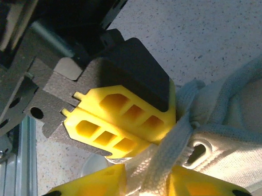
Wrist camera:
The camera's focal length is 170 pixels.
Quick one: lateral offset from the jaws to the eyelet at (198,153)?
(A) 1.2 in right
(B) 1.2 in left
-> (A)
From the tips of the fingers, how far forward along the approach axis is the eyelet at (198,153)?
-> 0.4 in
